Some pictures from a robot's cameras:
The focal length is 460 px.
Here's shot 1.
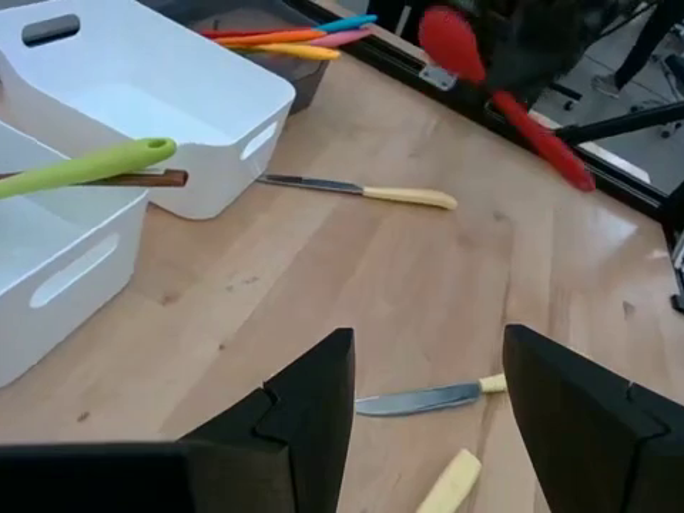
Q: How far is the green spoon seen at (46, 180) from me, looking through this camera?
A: approximately 27.0cm
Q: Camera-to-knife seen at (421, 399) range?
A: approximately 31.9cm
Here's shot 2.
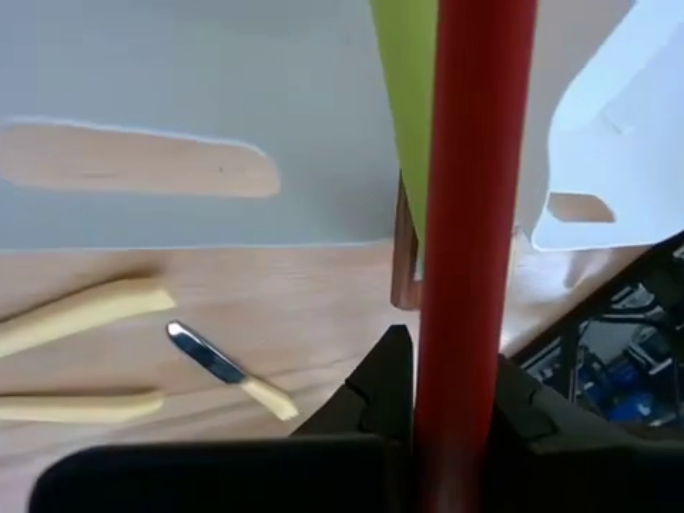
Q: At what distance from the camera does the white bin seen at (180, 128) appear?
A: approximately 16.5cm
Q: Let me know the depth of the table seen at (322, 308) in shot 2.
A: approximately 32.2cm
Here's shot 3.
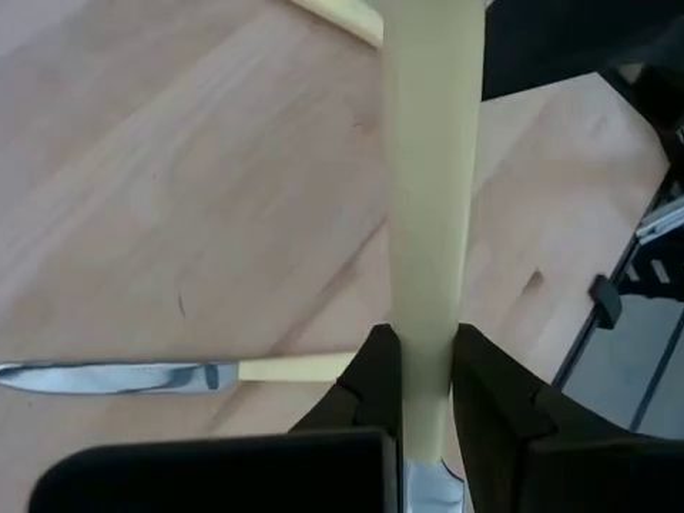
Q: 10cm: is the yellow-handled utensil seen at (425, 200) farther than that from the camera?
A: nope
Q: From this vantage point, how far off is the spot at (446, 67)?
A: approximately 7.9cm
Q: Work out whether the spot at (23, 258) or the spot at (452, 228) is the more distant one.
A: the spot at (23, 258)
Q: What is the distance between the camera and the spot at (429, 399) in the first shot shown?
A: approximately 32.1cm
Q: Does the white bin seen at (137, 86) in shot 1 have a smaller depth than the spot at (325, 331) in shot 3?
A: nope
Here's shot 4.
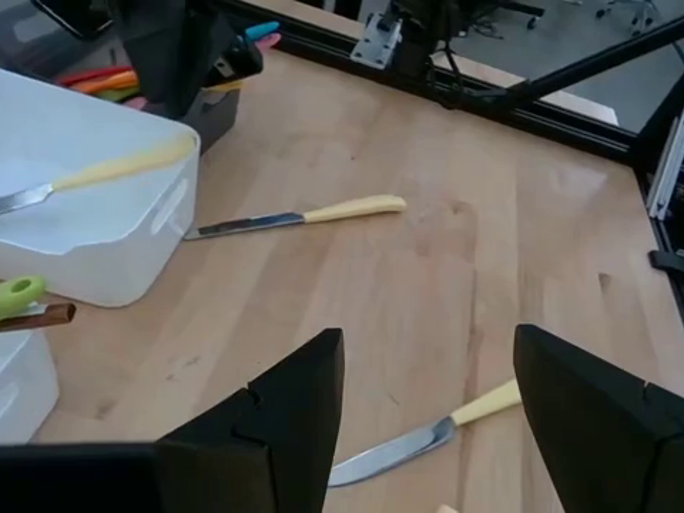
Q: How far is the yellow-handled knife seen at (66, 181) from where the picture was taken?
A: approximately 37.1cm
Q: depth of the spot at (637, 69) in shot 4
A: approximately 323.3cm
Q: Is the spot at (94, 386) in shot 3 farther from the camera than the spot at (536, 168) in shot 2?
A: yep
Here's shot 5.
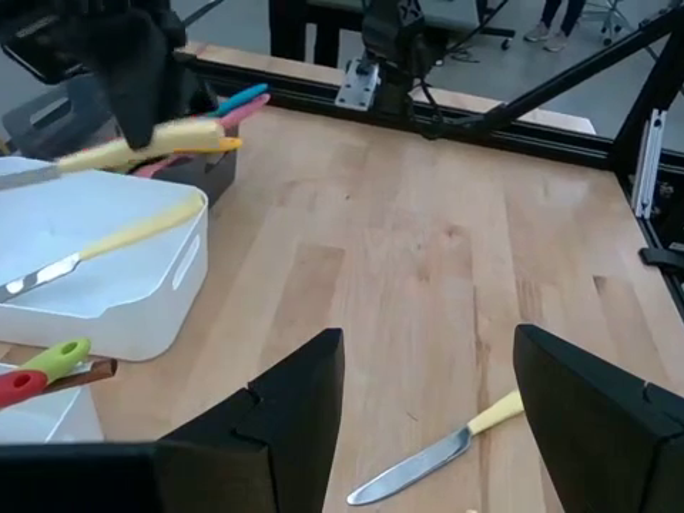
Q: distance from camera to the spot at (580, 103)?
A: approximately 287.8cm
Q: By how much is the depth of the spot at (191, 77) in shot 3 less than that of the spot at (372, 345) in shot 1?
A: 9.5cm
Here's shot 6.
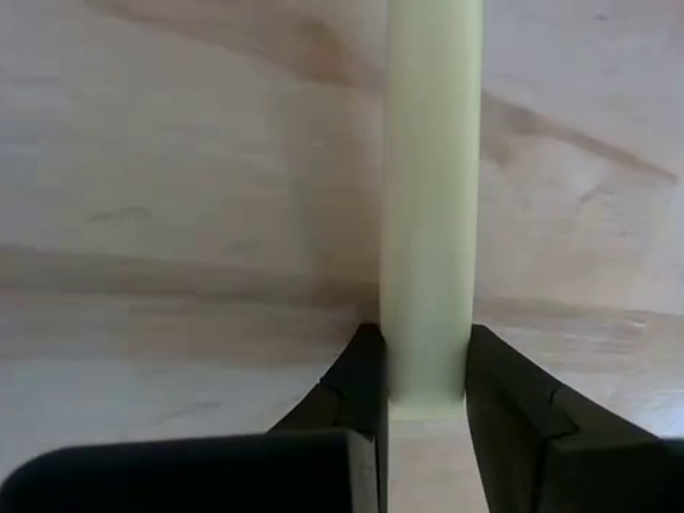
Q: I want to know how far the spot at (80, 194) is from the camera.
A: approximately 6.9cm
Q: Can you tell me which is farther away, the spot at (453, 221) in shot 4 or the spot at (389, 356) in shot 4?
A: the spot at (453, 221) in shot 4
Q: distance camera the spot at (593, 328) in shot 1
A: approximately 43.7cm
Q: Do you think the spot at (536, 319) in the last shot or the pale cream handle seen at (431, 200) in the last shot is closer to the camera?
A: the pale cream handle seen at (431, 200) in the last shot
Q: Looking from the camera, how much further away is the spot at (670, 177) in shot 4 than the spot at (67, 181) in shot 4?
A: approximately 19.4cm
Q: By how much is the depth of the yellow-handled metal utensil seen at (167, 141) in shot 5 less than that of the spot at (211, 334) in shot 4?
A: 5.3cm
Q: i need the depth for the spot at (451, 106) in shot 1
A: approximately 69.3cm
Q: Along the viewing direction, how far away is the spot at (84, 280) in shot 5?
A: approximately 43.3cm
